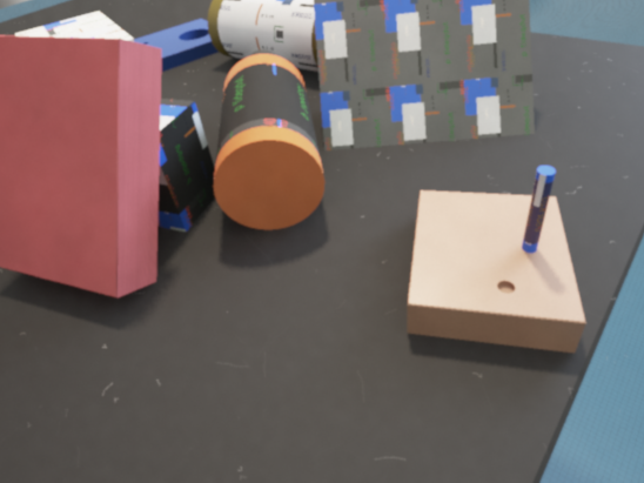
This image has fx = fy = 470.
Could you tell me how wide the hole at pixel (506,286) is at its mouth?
0.7 cm
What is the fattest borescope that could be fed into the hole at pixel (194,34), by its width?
3.7 cm
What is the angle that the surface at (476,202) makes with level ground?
0°
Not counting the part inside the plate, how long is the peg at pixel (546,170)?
4.5 cm
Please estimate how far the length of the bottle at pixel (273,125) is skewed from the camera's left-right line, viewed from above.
83°
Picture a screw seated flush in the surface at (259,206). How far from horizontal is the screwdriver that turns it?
0°
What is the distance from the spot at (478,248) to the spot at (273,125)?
12.7 cm
